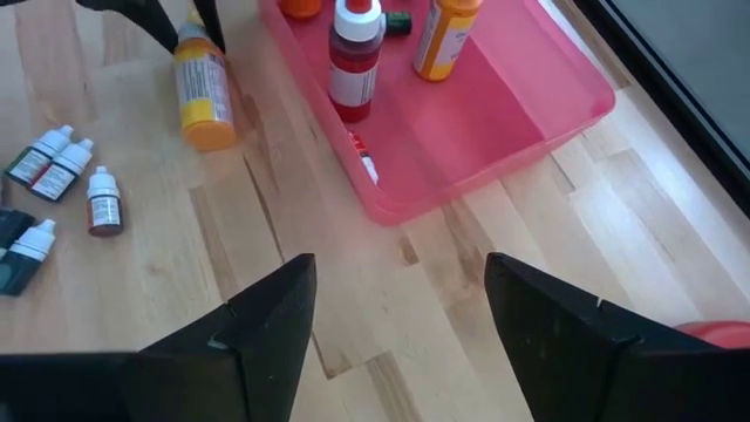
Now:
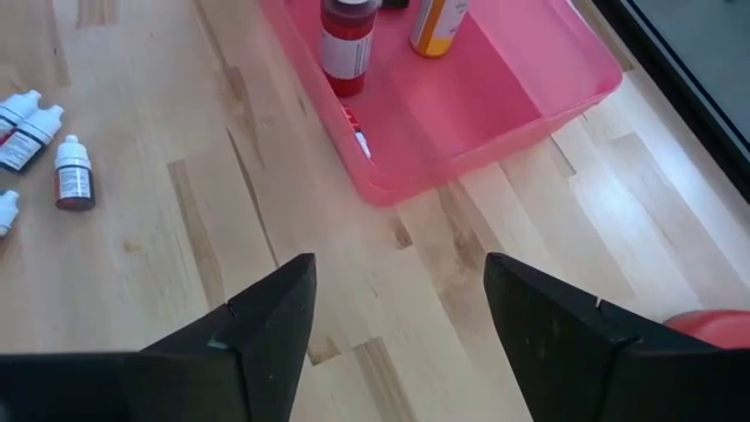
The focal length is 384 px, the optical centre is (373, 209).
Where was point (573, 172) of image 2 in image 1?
[573, 189]
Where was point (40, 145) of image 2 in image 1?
[73, 176]
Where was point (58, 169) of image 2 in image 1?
[90, 199]
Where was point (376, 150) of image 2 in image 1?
[383, 173]
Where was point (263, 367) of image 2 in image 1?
on the gripper
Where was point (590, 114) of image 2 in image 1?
[588, 131]
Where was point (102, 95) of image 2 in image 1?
[128, 127]
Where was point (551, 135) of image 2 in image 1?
[551, 153]
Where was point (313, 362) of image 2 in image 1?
[327, 376]
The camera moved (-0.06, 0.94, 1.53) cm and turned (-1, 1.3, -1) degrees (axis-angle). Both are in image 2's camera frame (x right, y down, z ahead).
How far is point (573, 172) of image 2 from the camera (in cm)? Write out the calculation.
Match in image 1: (573, 189)
Lens distortion: small
Corrected for the turn = (573, 189) rotated by (1, -1.3, 1) degrees = (563, 186)
Disparity in y = 186 − 172 = 14 px
Pixels from centre = 186 − 209 = -23 px
Depth = (focal length × move down − pixels from centre × move ahead) / disparity = (384 × 0.94 − (-23) × 1.53) / 14 = (360.96 − (-35.19)) / 14 = 396.15 / 14 = 28.3 cm
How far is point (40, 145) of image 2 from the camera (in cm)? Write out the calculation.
Match in image 1: (73, 176)
Lens distortion: small
Corrected for the turn = (73, 176) rotated by (1, -1.3, 1) degrees = (59, 163)
Disparity in x = 59 − 40 = 19 px
Pixels from centre = 59 − 373 = -314 px
Depth = (focal length × move right − pixels from centre × move ahead) / disparity = (384 × (-0.06) − (-314) × 1.53) / 19 = (-23.04 − (-480.42)) / 19 = 457.38 / 19 = 24.1 cm
